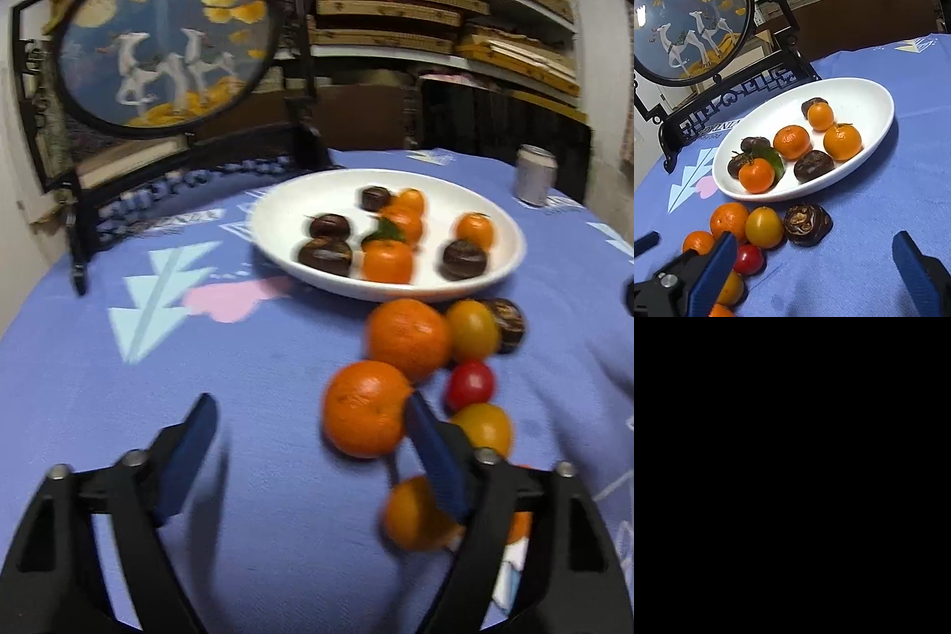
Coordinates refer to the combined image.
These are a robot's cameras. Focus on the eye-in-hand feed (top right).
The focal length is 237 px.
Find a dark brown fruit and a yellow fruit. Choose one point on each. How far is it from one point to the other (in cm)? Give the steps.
Dark brown fruit: at (808, 224), depth ≈ 20.0 cm
Yellow fruit: at (765, 226), depth ≈ 20.2 cm
Offset in the image plane ≈ 3.9 cm
Depth offset = 20.2 − 20.0 = 0.2 cm
Distance = √(offset in the image plane² + depth offset²) = √(3.9² + 0.2²) = 3.9 cm
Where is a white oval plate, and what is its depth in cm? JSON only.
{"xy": [874, 99], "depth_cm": 30.3}
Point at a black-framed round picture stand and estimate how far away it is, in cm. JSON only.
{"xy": [686, 15], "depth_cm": 35.1}
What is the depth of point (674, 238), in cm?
28.5
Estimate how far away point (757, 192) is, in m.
0.258
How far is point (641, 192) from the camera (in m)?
0.456
